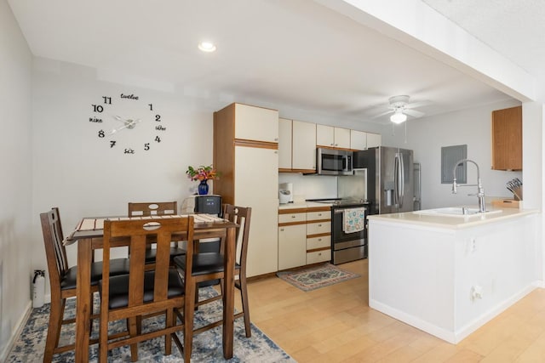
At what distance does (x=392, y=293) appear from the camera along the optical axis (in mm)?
2469

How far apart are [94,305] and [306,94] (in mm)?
3405

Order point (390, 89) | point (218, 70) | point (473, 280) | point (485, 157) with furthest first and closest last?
point (485, 157) → point (390, 89) → point (218, 70) → point (473, 280)

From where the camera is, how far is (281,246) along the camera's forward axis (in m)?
3.63

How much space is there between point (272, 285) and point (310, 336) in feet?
3.80

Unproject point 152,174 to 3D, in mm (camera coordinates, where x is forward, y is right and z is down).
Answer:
(3277, -1407, -80)

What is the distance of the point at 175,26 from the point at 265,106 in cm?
205

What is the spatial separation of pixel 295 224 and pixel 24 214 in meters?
2.82

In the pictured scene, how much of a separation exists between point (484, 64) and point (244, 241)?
255cm

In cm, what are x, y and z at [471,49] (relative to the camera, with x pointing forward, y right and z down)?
(229, 164, -109)

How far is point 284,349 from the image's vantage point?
2.00m

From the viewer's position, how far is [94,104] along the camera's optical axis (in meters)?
2.96

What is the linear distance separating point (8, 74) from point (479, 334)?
3990 mm

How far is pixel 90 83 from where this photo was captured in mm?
2934

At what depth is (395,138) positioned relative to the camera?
5555 mm

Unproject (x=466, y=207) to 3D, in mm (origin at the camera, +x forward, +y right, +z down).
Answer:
(3398, 2362, 311)

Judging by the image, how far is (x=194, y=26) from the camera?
2184 millimetres

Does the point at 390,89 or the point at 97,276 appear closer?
the point at 97,276

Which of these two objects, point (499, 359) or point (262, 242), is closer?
point (499, 359)

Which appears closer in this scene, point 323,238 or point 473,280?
point 473,280

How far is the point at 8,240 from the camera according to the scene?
6.59 feet

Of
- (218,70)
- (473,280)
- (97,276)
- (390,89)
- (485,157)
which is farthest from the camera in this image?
(485,157)

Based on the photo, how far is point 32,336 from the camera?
2.12m
